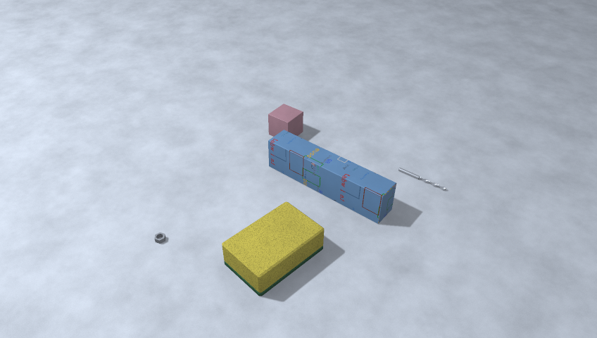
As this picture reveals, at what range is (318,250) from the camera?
0.626 metres

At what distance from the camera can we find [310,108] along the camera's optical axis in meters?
0.899

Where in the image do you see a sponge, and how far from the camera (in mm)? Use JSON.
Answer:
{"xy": [272, 247], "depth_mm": 585}

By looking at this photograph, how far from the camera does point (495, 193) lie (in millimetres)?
722

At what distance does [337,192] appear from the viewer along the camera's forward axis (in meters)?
0.691

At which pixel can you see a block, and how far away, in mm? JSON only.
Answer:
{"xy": [286, 120], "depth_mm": 791}

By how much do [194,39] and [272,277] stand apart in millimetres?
730

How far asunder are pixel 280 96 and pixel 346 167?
300mm

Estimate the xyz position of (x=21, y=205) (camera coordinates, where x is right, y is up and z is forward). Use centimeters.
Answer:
(-39.6, -5.2, 69.3)

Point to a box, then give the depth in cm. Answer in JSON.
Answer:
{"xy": [332, 175], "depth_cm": 67.9}

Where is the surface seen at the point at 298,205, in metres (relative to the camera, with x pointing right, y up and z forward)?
(-0.001, -0.052, 0.698)

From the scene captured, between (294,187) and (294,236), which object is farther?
(294,187)

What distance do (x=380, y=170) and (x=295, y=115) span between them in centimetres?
16.8

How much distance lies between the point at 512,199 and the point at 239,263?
1.355 feet

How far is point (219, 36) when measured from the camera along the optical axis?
1.137 m

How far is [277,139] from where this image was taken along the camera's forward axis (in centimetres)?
73.4

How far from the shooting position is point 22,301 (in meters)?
0.569

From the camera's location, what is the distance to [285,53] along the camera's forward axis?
3.519ft

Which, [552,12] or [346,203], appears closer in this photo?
[346,203]

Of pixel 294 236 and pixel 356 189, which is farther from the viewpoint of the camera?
pixel 356 189
